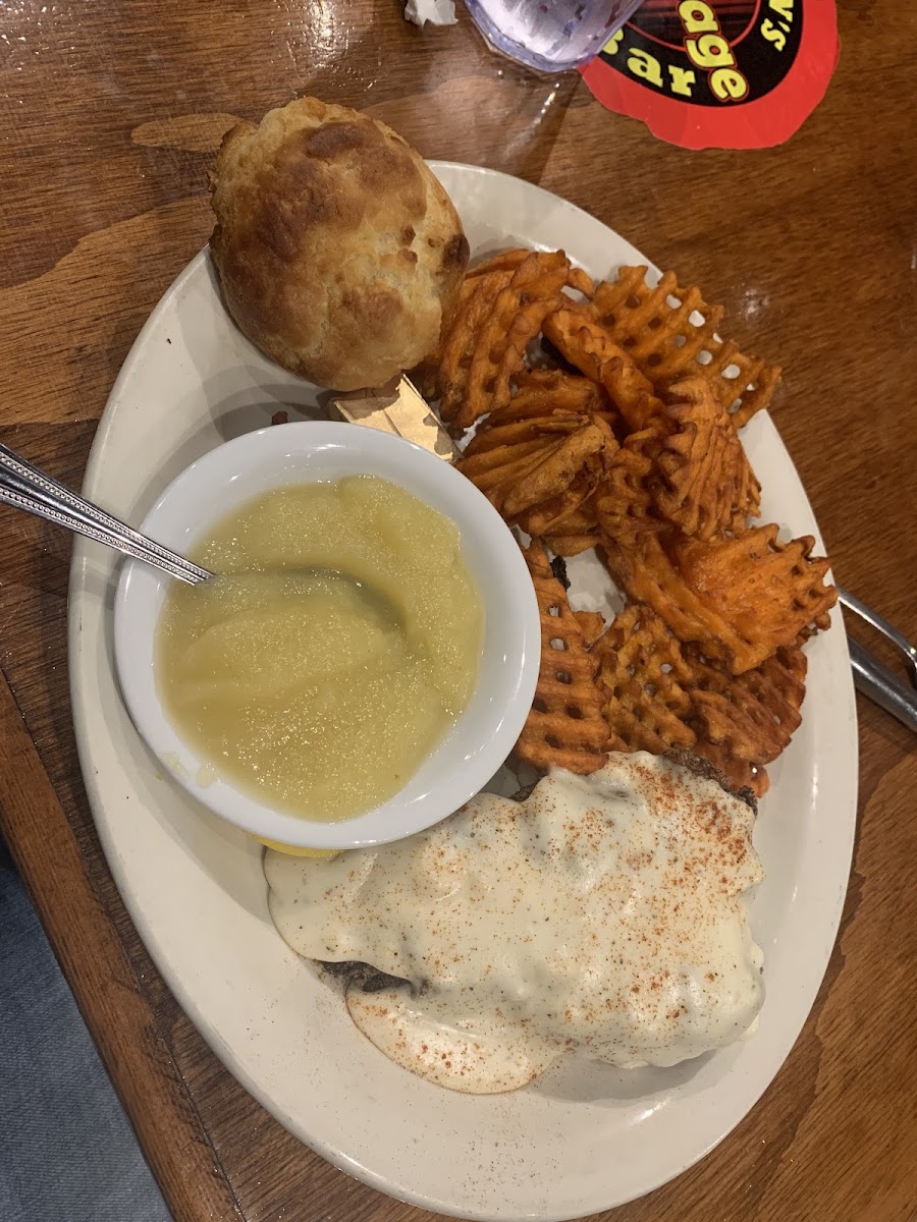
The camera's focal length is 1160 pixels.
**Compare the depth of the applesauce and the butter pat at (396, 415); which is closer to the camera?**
The applesauce.

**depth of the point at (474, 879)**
It's 13.0 inches away.

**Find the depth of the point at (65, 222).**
13.6 inches or so.

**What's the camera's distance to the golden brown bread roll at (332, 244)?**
Depth: 12.1 inches.

